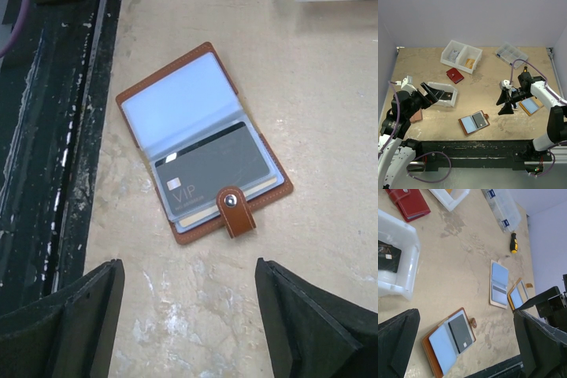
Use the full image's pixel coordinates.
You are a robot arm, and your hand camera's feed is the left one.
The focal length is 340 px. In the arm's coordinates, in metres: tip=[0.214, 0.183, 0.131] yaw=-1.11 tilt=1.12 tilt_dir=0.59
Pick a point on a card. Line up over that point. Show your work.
Card: pixel (216, 169)
Going straight down, the gripper lands at: (231, 272)
Gap right in the image ≈ -0.008 m
Gap up in the image ≈ 0.083 m
Image right, in the arm's axes = (cos(yaw), sin(yaw)) = (cos(-1.11), sin(-1.11)) = (0.445, -0.896)
Image up, in the arm's axes = (-sin(yaw), cos(yaw)) = (0.896, 0.445)
Move = gap right × image right + gap up × image up = -0.008 × (0.445, -0.896) + 0.083 × (0.896, 0.445) = (0.071, 0.044) m
New position = tip + move = (0.214, 0.183) + (0.071, 0.044) = (0.285, 0.227) m
Length of the move = √(0.071² + 0.044²) = 0.084 m
Lined up to begin with (within 0.02 m)? 0.084 ≥ 0.02, so no
